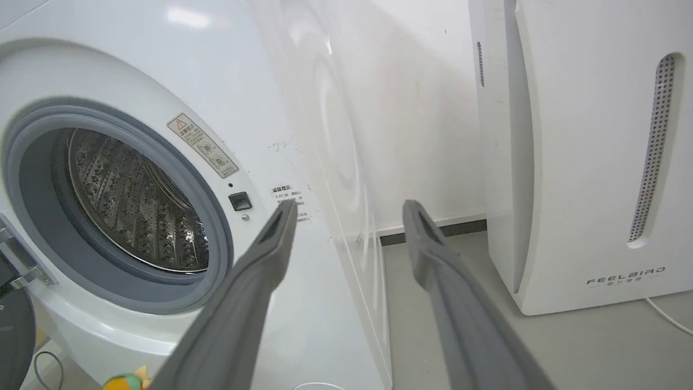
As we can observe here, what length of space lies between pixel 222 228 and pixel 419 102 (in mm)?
607

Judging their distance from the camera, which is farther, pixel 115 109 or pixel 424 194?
pixel 424 194

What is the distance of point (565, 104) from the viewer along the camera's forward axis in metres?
0.367

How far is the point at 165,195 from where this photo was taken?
0.628 metres

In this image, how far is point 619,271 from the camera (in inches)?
19.45

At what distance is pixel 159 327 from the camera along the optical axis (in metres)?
0.453

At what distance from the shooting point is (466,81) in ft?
2.290

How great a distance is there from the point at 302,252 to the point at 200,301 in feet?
0.701

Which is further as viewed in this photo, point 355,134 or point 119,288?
point 355,134

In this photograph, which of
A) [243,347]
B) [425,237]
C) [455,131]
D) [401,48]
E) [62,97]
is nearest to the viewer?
[243,347]

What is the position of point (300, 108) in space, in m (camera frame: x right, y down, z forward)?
(-0.049, -0.093, 0.287)

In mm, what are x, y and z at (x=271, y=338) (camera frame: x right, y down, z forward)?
(-114, 217, 401)

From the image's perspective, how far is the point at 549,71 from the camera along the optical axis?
1.163ft

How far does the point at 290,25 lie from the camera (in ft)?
1.029

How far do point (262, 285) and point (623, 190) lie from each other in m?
0.576

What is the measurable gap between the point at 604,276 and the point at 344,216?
1.748ft

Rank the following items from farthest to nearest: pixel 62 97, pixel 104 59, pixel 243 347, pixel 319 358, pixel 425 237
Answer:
1. pixel 319 358
2. pixel 62 97
3. pixel 104 59
4. pixel 425 237
5. pixel 243 347

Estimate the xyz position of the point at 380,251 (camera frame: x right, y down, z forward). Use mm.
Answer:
(101, 169, 800)

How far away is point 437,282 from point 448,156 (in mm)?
767

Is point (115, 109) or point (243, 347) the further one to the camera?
point (115, 109)

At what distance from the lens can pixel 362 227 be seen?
0.560 meters

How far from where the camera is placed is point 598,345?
50.3 centimetres

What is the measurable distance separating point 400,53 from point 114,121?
63.0cm
